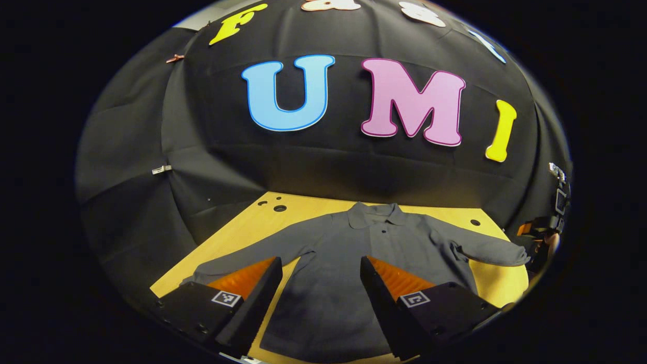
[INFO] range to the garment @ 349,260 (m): 0.378
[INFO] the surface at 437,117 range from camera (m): 0.422
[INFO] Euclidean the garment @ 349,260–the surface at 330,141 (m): 0.427
